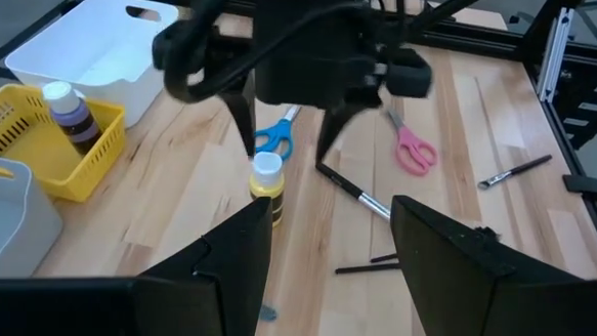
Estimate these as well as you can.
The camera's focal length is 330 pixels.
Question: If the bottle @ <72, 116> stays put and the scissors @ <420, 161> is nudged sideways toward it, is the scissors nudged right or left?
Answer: Left.

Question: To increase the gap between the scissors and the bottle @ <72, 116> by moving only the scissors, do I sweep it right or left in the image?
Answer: Right.

